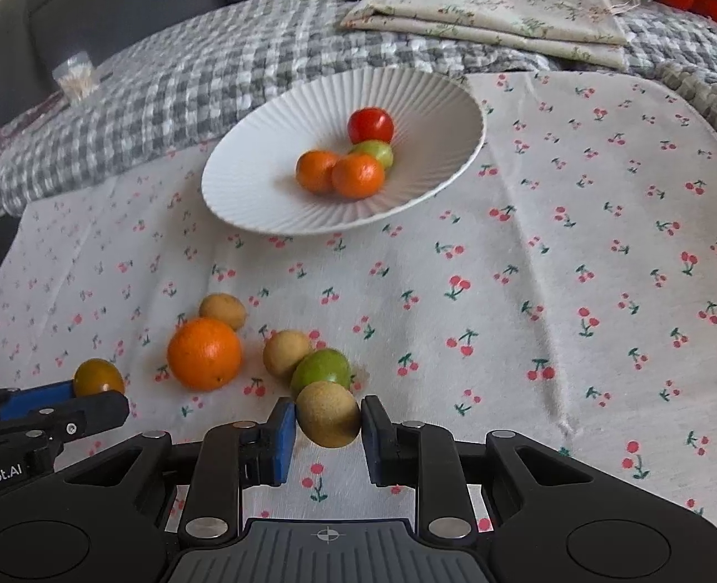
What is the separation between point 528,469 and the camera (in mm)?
78

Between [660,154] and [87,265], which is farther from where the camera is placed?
[87,265]

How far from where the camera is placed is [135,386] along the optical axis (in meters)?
0.240

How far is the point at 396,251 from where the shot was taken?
0.852ft

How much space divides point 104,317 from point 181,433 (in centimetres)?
14.4

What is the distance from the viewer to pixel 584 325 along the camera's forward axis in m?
0.200

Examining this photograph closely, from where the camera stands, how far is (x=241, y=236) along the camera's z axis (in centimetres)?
30.3

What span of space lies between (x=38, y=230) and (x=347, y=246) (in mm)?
447

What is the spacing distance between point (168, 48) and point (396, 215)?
1.950ft

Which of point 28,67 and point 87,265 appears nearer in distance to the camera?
point 87,265

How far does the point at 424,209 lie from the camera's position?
279 millimetres

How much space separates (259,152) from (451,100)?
16.4 centimetres

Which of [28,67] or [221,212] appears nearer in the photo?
[221,212]

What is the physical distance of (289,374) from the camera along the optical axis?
0.697 feet

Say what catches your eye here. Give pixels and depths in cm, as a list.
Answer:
- tan round fruit [284,353]: 21.2 cm
- brown kiwi [328,414]: 12.7 cm
- white ribbed plate [262,172]: 31.9 cm
- big orange [205,353]: 21.1 cm
- green fruit [373,153]: 28.7 cm
- red tomato [370,126]: 30.1 cm

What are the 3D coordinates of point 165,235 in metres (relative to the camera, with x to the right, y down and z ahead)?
(-0.167, -0.050, 0.332)

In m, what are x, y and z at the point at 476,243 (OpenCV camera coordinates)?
(0.074, -0.030, 0.252)

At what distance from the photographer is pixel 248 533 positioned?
0.178 ft
